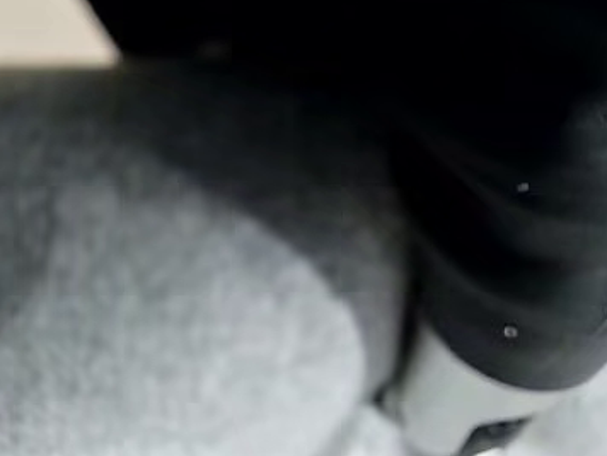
From where the picture was taken, the spot at <109, 236> is about seventy-nine millimetres away.
From where the picture was taken, the spot at <11, 132> is about eighty-four millimetres away.
From where the picture was taken, the spot at <127, 268> is about seventy-eight millimetres away.
From where the picture was taken, the spot at <156, 323> is about seventy-seven millimetres away.
From where the picture was taken, the spot at <188, 251> is about eighty millimetres away.
